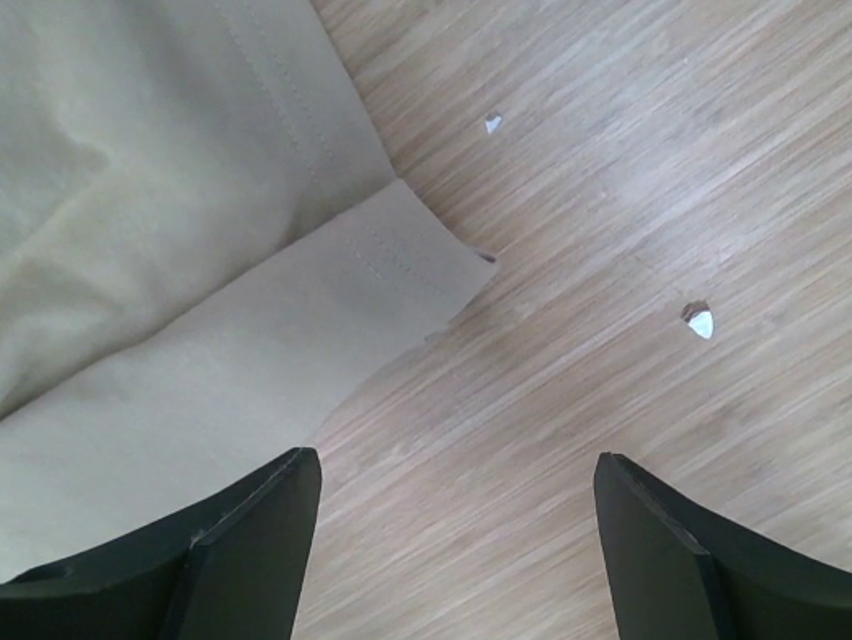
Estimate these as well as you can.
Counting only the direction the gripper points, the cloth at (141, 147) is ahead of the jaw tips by 8 centimeters.
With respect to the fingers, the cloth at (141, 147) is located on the left.
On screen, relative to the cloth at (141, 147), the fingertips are lower.
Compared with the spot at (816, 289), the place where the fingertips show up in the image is lower.
